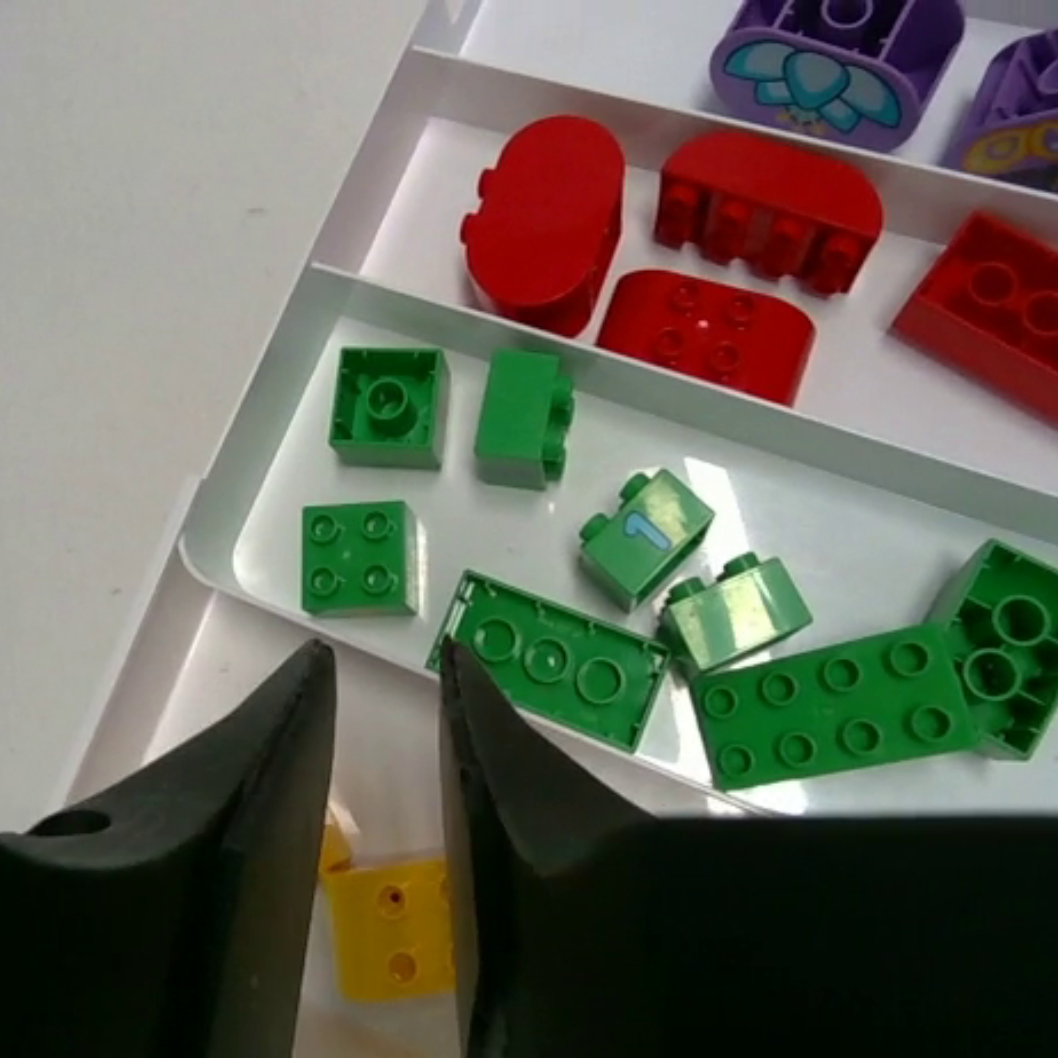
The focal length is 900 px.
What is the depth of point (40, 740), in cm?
29.8
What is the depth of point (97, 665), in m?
0.300
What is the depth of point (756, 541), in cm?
26.4
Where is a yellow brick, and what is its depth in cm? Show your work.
Location: (390, 928)
Edges: (383, 867), (397, 999)
Size in pixels = sqrt((397 - 383)^2 + (999 - 867)^2) = 133 px
Physical size: about 3.2 cm
Distance = focal length * physical size / size in pixels = 900 * 3.2 / 133 = 21.7 cm
